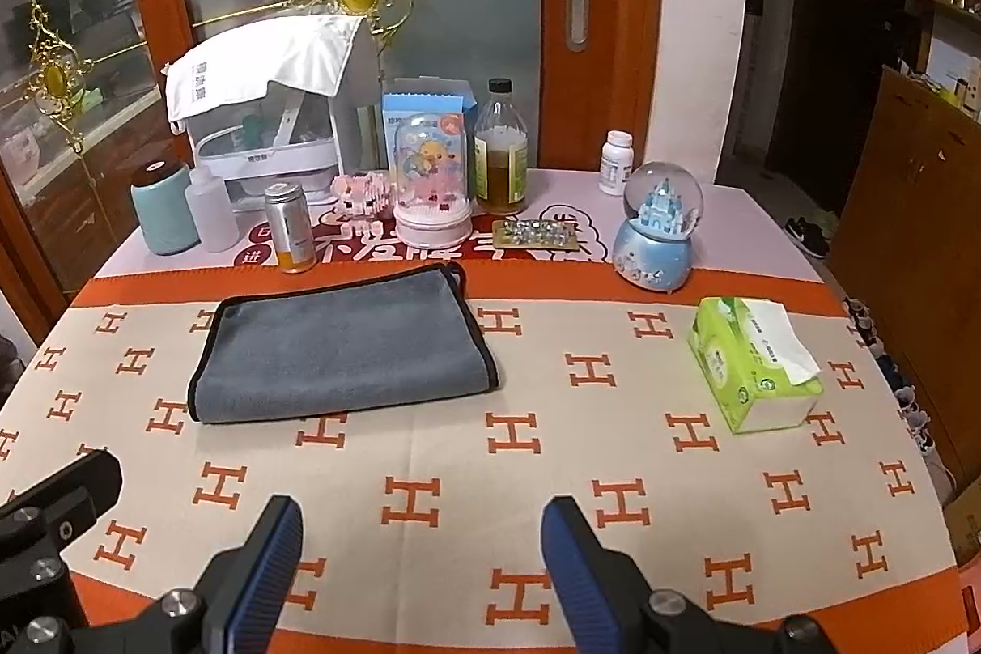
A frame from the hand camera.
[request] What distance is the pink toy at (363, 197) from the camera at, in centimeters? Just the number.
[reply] 63.9
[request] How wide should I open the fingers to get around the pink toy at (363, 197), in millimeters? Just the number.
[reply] 79
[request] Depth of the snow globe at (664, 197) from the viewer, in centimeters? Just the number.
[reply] 49.5
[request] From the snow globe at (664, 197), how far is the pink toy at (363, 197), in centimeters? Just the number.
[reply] 38.8
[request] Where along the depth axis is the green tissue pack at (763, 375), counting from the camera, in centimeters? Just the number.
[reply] 37.9
